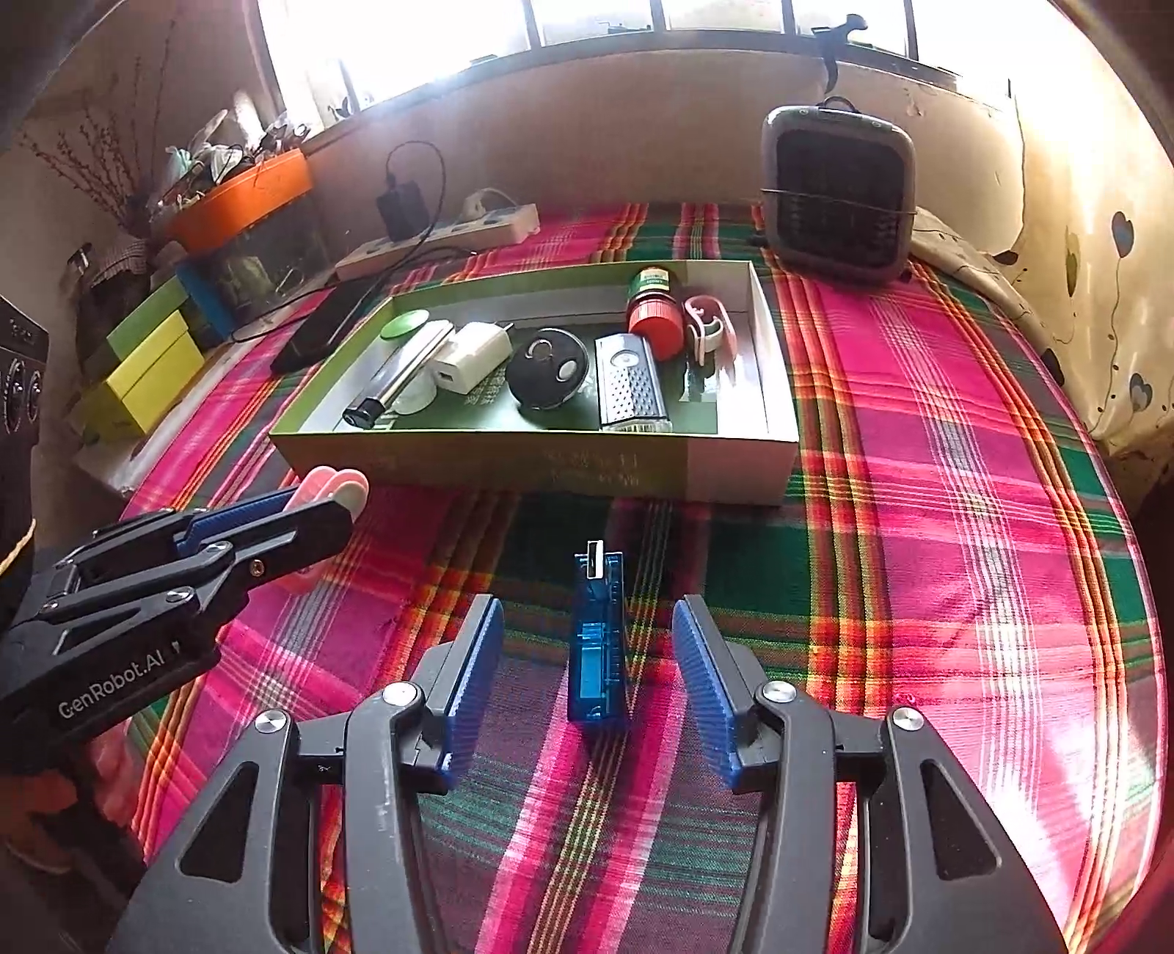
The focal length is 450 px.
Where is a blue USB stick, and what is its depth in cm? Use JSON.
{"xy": [599, 639], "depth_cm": 12.1}
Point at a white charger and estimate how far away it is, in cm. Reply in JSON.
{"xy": [470, 356], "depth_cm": 22.6}
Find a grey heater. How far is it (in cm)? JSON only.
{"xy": [841, 191], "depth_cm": 22.5}
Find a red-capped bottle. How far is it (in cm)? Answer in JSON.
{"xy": [654, 312], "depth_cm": 20.6}
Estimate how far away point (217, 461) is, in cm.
26.4
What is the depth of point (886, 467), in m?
0.163
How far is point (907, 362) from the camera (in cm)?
20.5
